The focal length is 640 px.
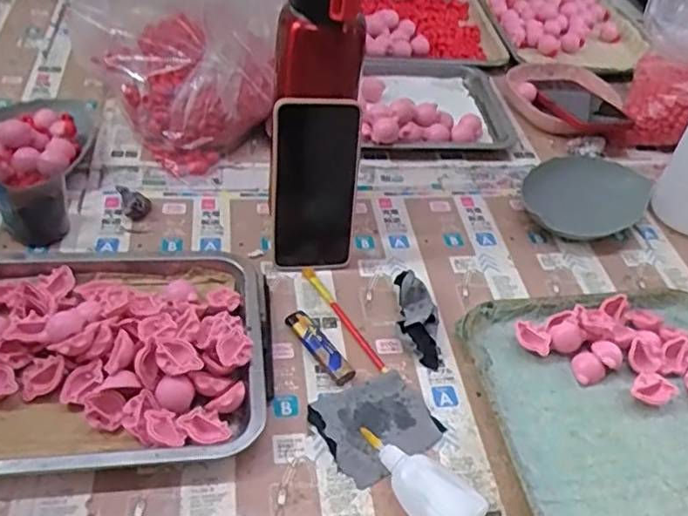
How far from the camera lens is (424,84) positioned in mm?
886

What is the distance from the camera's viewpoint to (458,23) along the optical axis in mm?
988

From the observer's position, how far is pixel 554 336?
0.560 meters

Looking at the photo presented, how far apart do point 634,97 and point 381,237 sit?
41.9cm

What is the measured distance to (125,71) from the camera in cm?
68.6

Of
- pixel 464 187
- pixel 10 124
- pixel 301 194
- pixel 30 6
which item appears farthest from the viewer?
pixel 30 6

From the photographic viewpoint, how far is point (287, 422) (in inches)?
19.43

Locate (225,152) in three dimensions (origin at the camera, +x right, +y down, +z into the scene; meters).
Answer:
(-0.132, -0.117, 0.710)

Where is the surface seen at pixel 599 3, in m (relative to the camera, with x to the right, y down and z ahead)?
(0.430, -0.429, 1.062)

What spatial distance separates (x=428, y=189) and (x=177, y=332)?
0.341 metres

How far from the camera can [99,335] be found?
1.637ft

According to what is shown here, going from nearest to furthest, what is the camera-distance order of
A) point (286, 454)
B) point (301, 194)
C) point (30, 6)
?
point (286, 454)
point (301, 194)
point (30, 6)

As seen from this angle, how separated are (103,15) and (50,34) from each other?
7.07 inches

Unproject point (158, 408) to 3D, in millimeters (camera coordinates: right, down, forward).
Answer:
(-138, 112, 475)

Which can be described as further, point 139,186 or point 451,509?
point 139,186

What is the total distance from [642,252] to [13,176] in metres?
0.652

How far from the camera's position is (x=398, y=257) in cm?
64.1

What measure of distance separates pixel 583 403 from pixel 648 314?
5.06 inches

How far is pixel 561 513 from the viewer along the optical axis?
0.457 metres

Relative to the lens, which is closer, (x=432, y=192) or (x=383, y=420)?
(x=383, y=420)

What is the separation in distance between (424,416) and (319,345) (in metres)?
0.105

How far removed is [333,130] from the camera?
1.800 feet

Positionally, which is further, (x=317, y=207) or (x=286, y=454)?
(x=317, y=207)
